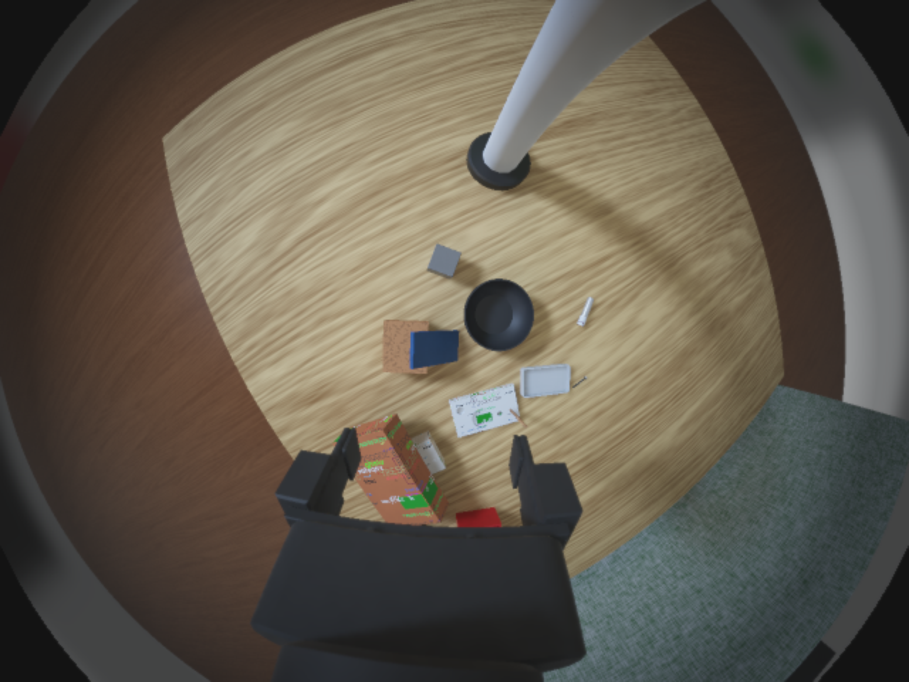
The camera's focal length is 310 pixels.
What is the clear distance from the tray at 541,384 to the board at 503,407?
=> 0.9 cm
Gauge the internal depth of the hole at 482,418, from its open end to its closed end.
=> 0.3 cm
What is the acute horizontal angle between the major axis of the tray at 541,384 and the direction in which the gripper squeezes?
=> 4 degrees
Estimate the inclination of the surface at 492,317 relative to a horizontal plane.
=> 0 degrees
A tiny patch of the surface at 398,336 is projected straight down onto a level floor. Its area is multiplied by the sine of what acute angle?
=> 90 degrees
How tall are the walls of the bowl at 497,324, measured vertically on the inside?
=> 2.9 cm
